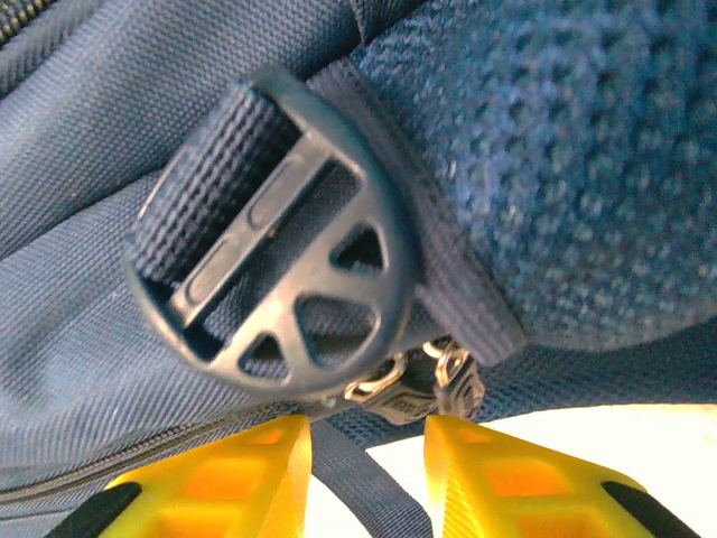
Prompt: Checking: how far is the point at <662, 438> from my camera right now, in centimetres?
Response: I'd estimate 18 centimetres.

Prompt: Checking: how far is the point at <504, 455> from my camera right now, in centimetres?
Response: I'd estimate 7 centimetres.

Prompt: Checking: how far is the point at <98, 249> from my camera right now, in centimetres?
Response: I'd estimate 8 centimetres.

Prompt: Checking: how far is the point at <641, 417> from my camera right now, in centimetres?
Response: I'd estimate 18 centimetres.

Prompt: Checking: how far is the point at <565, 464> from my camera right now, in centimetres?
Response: I'd estimate 7 centimetres.

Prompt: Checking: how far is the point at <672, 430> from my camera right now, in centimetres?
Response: I'd estimate 18 centimetres.

